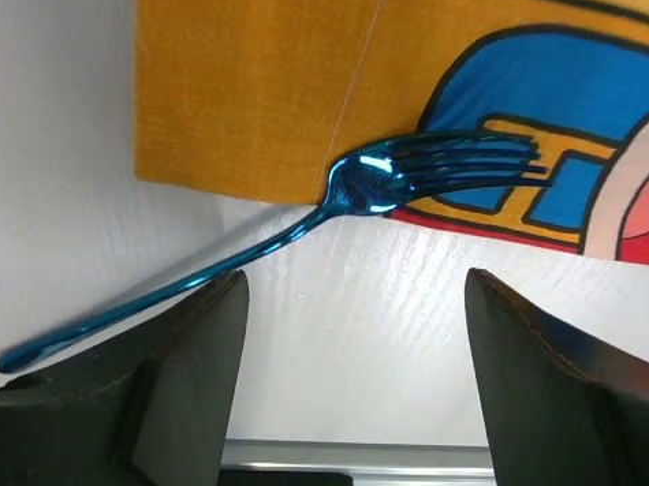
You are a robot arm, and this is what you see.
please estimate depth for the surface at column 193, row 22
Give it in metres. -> 0.112
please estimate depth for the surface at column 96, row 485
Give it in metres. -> 0.069
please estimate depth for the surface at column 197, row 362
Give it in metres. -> 0.107
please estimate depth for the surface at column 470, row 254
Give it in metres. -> 0.170
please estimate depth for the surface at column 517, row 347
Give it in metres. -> 0.100
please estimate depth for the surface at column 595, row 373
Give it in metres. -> 0.076
